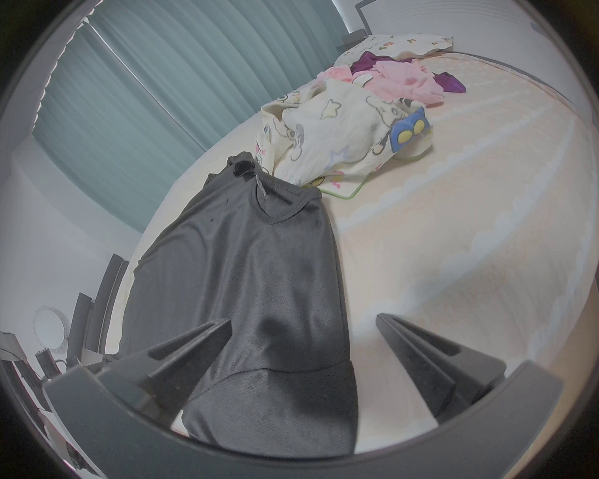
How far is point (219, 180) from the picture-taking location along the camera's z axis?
0.32 meters

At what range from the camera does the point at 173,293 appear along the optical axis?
19.7cm

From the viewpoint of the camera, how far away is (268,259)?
0.14m

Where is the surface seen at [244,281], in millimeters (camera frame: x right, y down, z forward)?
(-51, 38, 144)

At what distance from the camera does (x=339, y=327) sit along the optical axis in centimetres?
8.7

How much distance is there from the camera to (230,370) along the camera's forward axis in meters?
0.10

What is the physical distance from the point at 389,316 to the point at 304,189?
0.13 m

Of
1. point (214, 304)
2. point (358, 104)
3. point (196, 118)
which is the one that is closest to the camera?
point (358, 104)

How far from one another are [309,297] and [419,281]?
0.232ft

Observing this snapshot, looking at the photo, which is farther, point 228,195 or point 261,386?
point 228,195

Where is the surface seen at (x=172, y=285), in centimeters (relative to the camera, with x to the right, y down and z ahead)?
(-20.0, 7.3, 21.1)

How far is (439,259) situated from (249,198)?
0.22m

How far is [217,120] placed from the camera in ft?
3.73

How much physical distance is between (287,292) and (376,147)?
0.454 feet

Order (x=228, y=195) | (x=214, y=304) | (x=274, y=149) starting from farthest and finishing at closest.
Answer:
(x=228, y=195), (x=274, y=149), (x=214, y=304)

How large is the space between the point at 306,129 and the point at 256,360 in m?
0.19

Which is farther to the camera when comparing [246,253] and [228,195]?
[228,195]

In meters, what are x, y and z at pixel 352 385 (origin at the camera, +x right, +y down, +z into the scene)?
(0.030, 0.080, 0.068)

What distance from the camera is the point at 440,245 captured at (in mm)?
84

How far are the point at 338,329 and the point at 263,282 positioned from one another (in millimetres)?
73

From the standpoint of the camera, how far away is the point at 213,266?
0.573 feet

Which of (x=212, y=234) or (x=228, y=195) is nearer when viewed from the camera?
(x=212, y=234)

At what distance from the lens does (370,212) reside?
12.6 centimetres
